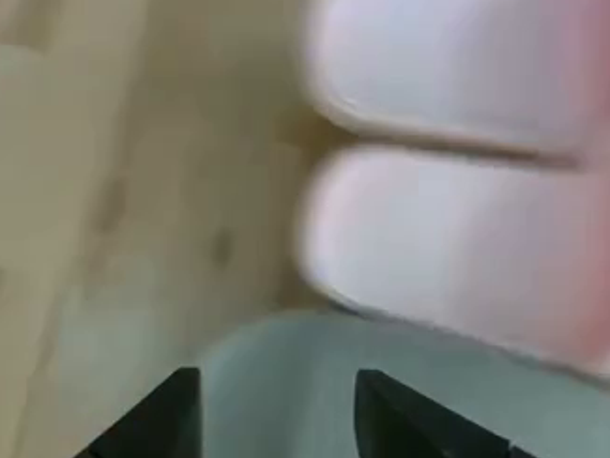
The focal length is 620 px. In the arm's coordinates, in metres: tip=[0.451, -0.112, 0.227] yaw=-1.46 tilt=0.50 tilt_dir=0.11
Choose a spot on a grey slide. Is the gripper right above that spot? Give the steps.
Grey slide: at (558, 421)
Going straight down, the gripper lands at: (259, 383)
Gap right in the image ~ 0.145 m
Gap up in the image ~ -0.020 m
Image right, in the arm's axes = (cos(yaw), sin(yaw)) = (cos(-1.46), sin(-1.46)) = (0.111, -0.994)
Image up, in the arm's axes = (-sin(yaw), cos(yaw)) = (0.994, 0.111)
Move = gap right * image right + gap up * image up = 0.145 * (0.111, -0.994) + (-0.020) * (0.994, 0.111) = (-0.004, -0.146) m
Target = tip + move = (0.451, -0.112) + (-0.004, -0.146) = (0.447, -0.258) m
Distance to move = sqrt((-0.004)**2 + (-0.146)**2) = 0.146 m
Lined up (within 0.02 m)? 0.146 >= 0.02, so no
